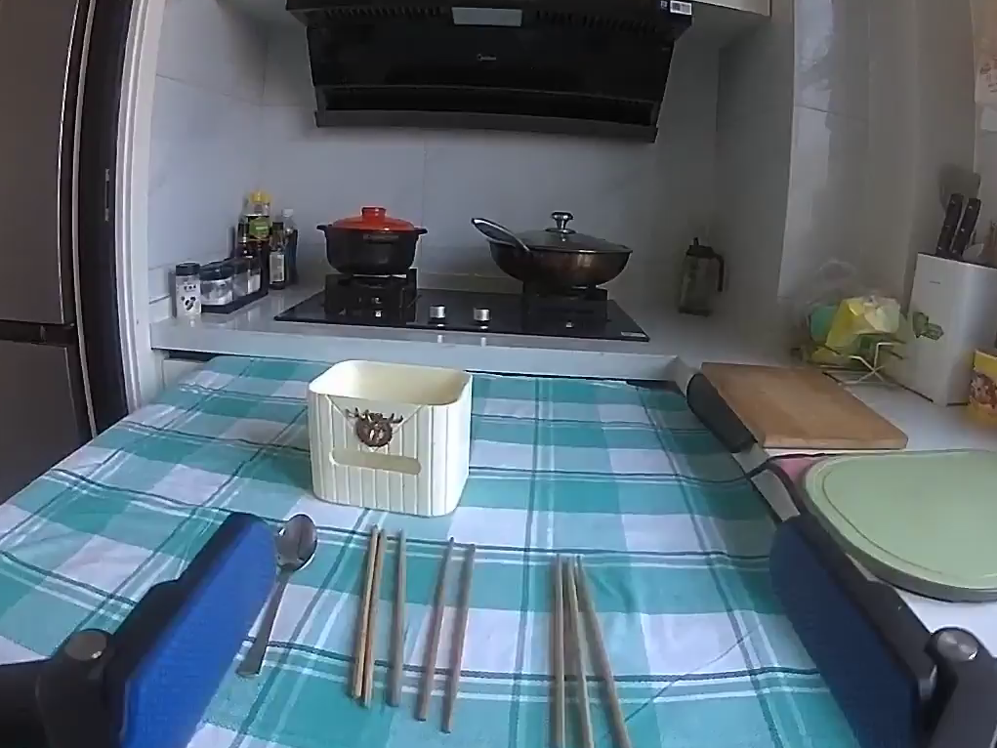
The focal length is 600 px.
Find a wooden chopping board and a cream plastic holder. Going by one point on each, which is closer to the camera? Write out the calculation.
Wooden chopping board: at (805, 410), depth ≈ 74.1 cm
Cream plastic holder: at (387, 428), depth ≈ 58.2 cm
Compare the depths: 58.2 < 74.1
Closer: cream plastic holder
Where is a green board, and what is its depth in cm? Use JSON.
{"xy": [946, 524], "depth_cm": 44.8}
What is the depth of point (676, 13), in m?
1.123
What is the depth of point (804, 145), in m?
1.071
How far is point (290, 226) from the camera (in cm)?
152.3
